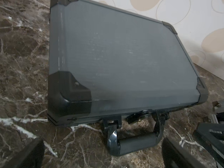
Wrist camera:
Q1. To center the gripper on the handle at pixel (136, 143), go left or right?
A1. Should be right.

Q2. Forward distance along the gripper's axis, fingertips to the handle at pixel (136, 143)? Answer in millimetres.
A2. The handle at pixel (136, 143) is 84 mm ahead.

